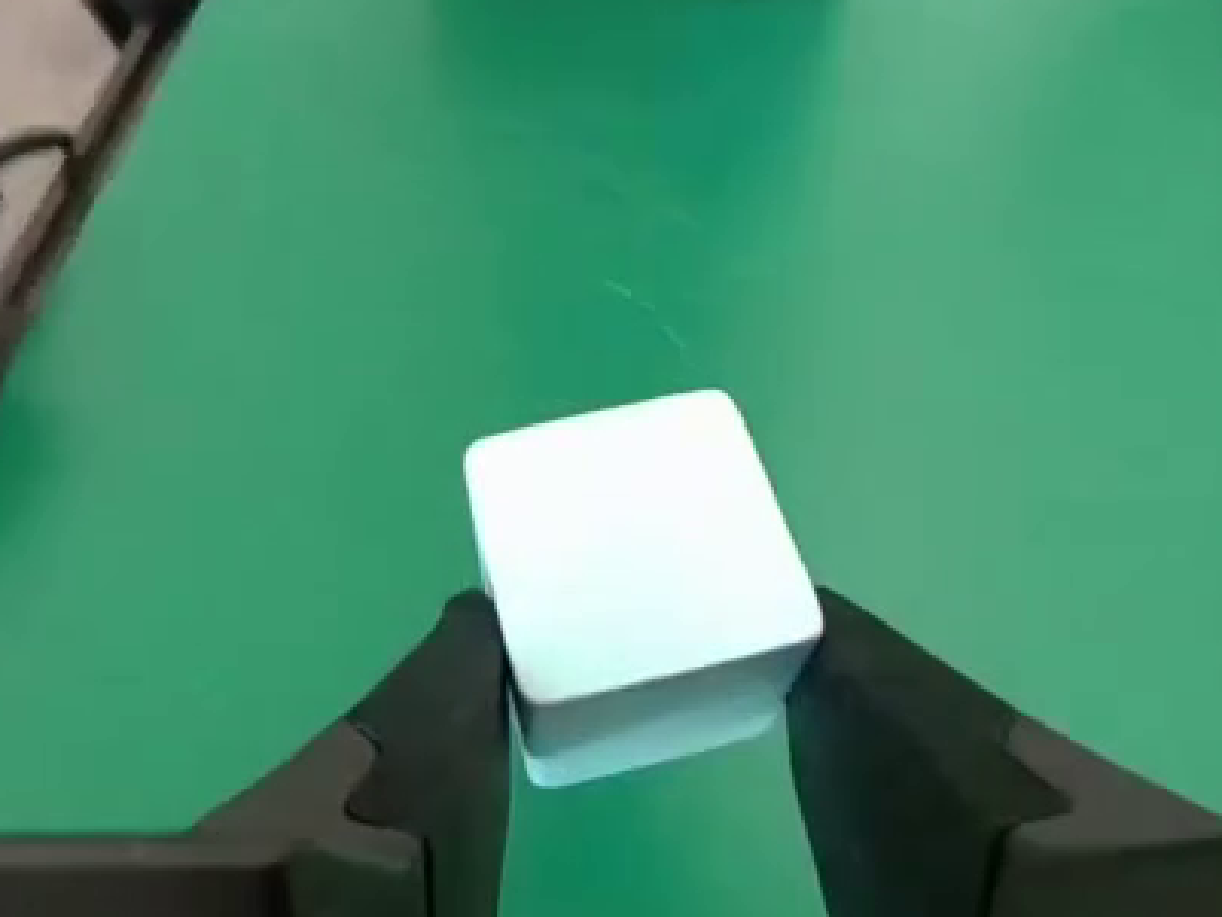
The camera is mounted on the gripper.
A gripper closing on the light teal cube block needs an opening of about 1.2 inches.
